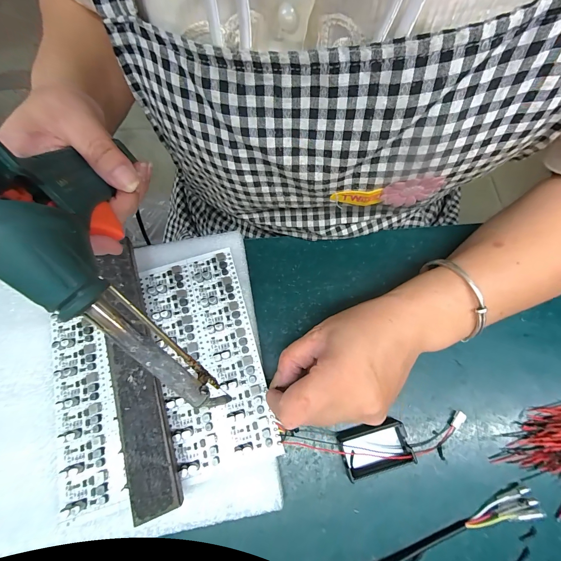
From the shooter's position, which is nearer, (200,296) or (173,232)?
(200,296)

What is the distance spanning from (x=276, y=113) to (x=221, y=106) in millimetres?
31

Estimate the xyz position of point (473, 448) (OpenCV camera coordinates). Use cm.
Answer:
(15.3, 13.3, 22.4)

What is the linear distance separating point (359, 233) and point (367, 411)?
158mm

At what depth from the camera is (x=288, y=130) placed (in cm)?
16.4

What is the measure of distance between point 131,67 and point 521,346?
1.196ft

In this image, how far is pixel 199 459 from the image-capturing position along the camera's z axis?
8.19 inches

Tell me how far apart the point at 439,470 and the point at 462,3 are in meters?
0.28

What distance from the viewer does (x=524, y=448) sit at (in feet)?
0.73

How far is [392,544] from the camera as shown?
20.6cm

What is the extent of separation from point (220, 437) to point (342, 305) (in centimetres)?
14.9

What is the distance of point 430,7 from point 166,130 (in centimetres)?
16.3

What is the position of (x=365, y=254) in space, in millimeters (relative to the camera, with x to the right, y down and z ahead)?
(84, -25, 277)

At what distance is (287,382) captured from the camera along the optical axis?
21.0cm

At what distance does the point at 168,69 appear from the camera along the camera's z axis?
6.22 inches

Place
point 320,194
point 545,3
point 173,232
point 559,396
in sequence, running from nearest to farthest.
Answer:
1. point 545,3
2. point 320,194
3. point 559,396
4. point 173,232

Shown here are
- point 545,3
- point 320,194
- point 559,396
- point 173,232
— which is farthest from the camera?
point 173,232

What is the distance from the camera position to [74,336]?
0.24m

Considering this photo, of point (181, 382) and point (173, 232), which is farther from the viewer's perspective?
point (173, 232)

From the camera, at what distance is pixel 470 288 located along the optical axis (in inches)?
7.85

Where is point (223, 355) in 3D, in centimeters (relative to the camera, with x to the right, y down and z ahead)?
(-4.7, 6.2, 23.3)

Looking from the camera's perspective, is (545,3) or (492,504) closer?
(545,3)

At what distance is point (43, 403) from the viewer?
0.22 meters
